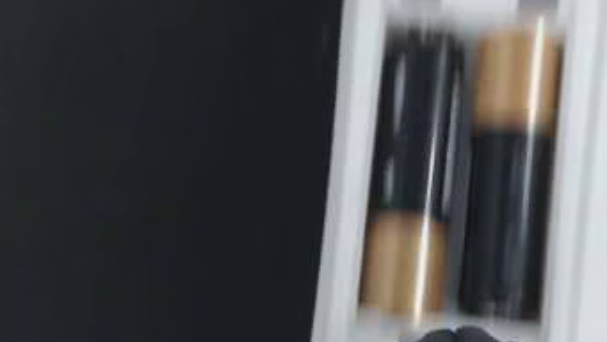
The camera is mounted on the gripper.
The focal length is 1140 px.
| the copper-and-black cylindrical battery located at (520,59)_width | 1.4 cm |
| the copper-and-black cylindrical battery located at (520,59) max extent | 5.0 cm |
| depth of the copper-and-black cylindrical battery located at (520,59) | 19.5 cm |
